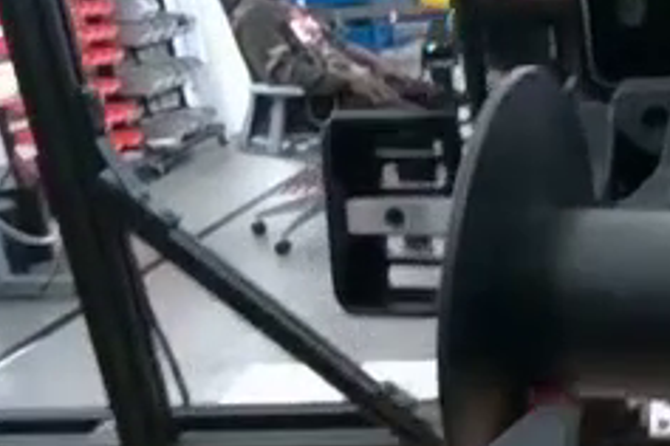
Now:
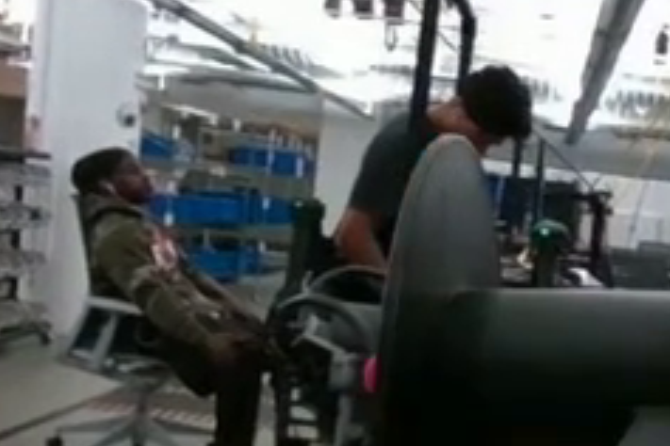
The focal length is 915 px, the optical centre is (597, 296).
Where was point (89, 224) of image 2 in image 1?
[234, 11]
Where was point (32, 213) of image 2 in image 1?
[178, 19]
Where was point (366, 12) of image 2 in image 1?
out of view
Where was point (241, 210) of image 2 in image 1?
out of view
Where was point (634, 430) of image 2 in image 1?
on the gripper
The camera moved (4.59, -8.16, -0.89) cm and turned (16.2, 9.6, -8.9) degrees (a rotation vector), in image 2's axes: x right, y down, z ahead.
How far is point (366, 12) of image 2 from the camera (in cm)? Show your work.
Same point in image 1: out of view, so can't triangulate
Estimated depth ≈ 584.2 cm
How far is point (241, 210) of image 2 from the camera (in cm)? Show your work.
Same point in image 1: out of view, so can't triangulate
Estimated depth ≈ 543.4 cm
